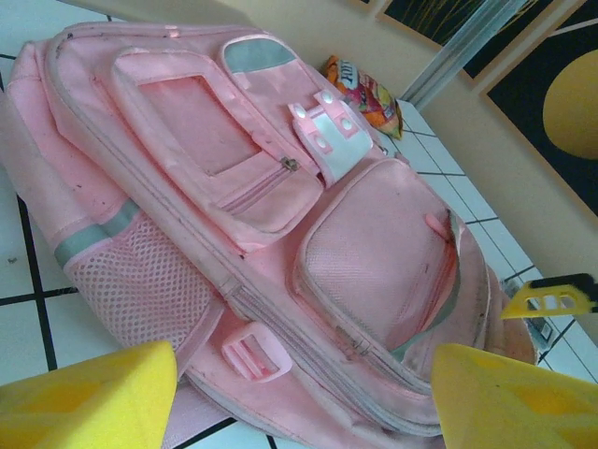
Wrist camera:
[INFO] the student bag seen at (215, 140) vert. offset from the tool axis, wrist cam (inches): up by 0.4
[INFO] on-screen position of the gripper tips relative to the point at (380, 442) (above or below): above
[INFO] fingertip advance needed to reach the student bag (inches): 7.8
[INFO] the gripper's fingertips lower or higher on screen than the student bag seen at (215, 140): lower
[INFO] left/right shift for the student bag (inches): left by 2.4
